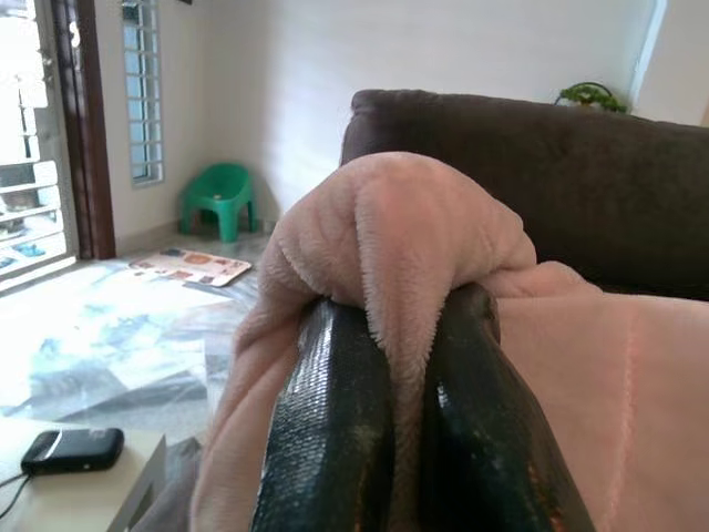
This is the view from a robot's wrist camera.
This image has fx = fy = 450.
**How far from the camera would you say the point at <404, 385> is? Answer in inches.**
Around 2.4 inches

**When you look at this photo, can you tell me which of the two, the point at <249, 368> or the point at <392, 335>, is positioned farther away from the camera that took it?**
The point at <249, 368>

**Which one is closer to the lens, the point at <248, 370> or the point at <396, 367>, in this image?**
The point at <396, 367>

